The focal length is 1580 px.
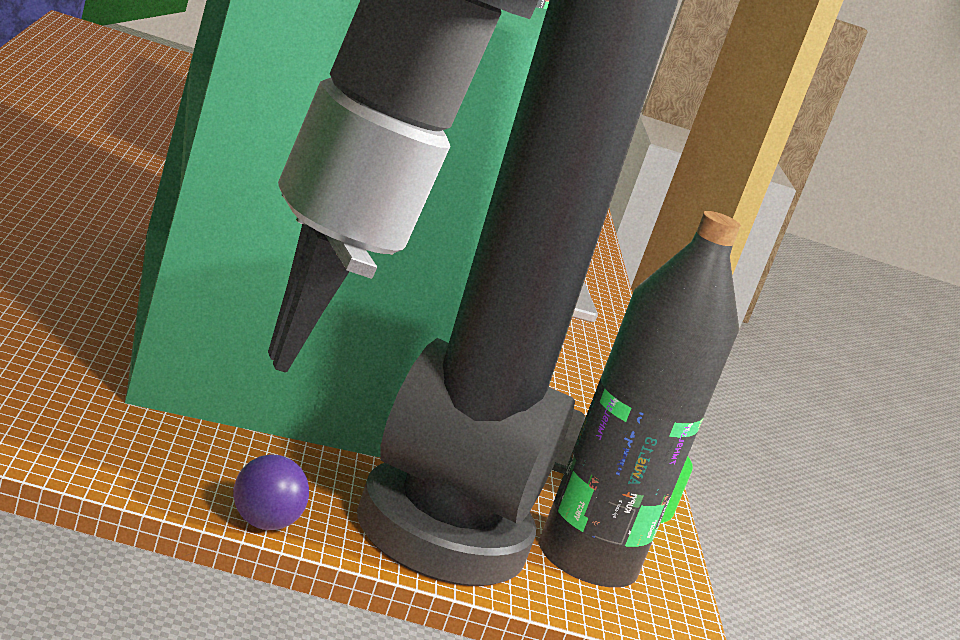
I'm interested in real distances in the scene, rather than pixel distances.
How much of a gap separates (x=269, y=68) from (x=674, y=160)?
3192mm

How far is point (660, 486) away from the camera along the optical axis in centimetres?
125.5

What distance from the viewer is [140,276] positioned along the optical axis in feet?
5.121

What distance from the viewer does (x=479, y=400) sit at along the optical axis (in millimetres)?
1176

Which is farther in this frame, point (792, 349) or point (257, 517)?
point (792, 349)

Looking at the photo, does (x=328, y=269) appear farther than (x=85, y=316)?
No

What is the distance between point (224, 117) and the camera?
122.5 cm

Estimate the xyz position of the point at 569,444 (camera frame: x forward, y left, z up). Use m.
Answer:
(1.496, -0.085, -0.118)

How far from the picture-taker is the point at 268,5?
1.195 m

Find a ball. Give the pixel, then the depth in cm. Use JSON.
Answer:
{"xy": [271, 492], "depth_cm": 116.5}

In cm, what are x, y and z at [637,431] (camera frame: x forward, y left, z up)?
(123.1, -12.3, -8.7)

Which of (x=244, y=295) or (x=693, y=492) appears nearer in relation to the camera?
(x=244, y=295)

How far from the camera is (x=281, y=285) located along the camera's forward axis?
1288mm

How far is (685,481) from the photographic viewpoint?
1.420 meters

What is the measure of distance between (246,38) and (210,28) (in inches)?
15.31

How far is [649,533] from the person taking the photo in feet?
4.194

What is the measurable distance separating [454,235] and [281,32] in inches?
8.57

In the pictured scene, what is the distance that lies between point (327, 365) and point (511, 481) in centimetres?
22.5
